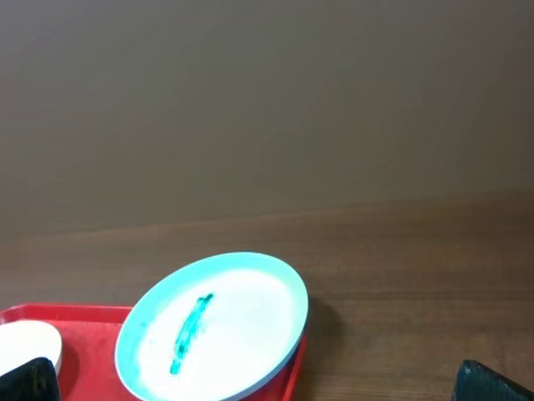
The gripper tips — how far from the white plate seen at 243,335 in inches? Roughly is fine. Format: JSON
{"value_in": 11}
